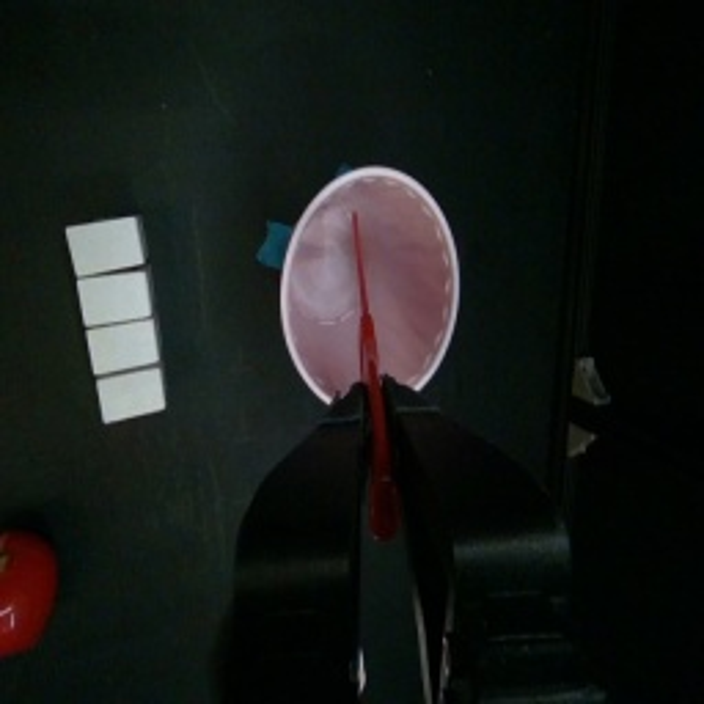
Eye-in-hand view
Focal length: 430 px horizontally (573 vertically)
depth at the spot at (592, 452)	424 millimetres
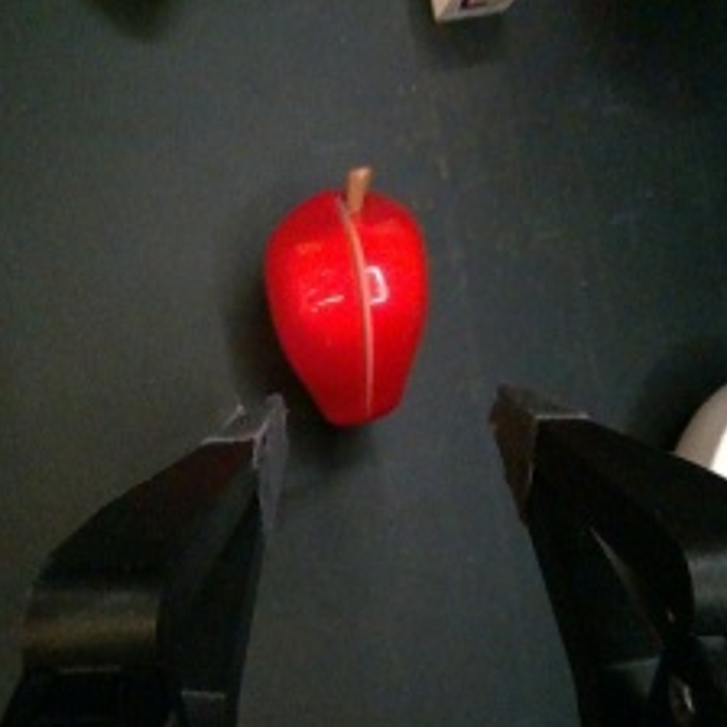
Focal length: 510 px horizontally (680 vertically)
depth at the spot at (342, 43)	206 millimetres
